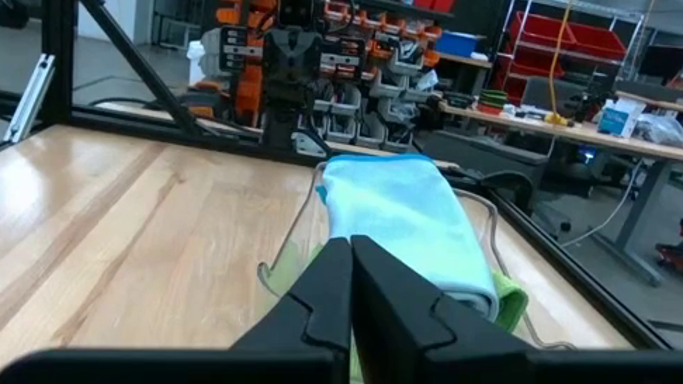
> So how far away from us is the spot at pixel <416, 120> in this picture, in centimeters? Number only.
246.8
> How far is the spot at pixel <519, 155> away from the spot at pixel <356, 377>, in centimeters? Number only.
203.4
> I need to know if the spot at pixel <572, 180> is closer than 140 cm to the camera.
Nope.
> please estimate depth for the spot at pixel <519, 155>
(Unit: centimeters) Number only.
212.0
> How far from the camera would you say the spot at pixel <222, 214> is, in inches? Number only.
20.7
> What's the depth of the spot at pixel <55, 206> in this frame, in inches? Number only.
17.8
